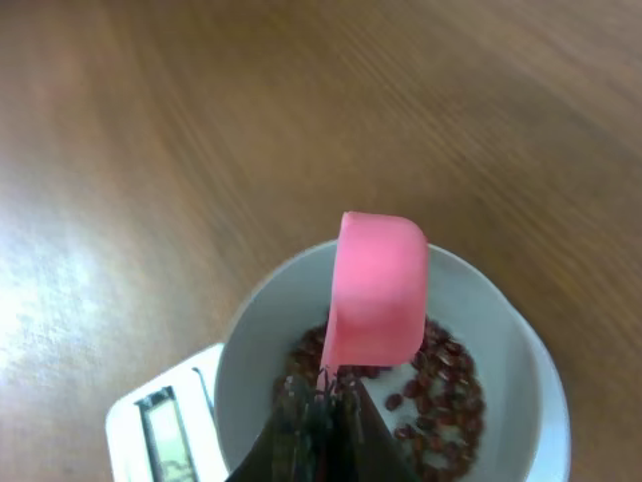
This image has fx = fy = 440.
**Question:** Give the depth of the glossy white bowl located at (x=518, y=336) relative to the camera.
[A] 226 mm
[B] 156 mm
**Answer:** [B] 156 mm

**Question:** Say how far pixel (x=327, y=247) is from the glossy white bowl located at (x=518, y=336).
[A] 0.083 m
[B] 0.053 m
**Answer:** [A] 0.083 m

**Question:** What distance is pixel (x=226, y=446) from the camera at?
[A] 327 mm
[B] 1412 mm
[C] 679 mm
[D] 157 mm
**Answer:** [D] 157 mm

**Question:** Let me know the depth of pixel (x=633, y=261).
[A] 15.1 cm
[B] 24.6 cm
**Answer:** [B] 24.6 cm

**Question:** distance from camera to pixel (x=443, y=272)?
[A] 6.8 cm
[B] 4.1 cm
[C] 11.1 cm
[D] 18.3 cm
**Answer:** [D] 18.3 cm

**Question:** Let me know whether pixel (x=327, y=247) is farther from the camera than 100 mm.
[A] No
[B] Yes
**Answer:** [B] Yes

